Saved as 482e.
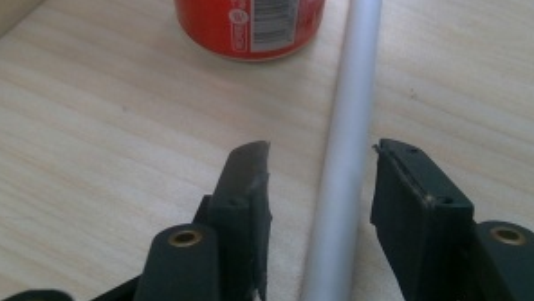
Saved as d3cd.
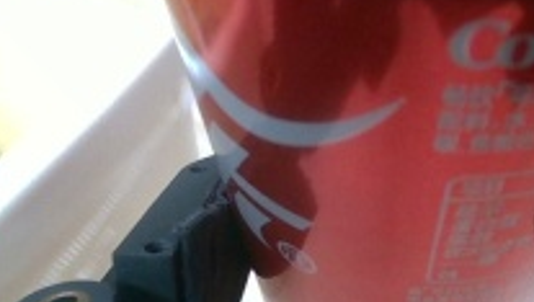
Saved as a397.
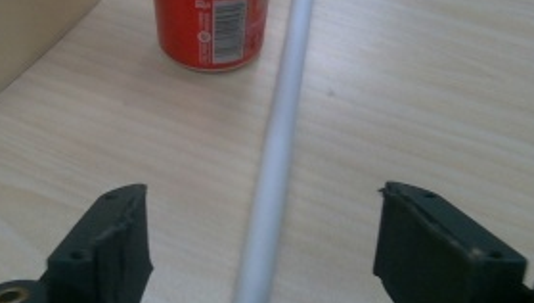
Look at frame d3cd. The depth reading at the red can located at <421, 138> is 0.049 metres.
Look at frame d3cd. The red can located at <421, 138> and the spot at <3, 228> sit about 0.094 metres from each other.
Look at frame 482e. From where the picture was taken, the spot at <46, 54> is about 0.145 metres away.
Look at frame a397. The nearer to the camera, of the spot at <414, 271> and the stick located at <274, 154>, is the spot at <414, 271>.
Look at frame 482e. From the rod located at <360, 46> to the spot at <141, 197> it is 0.097 metres.
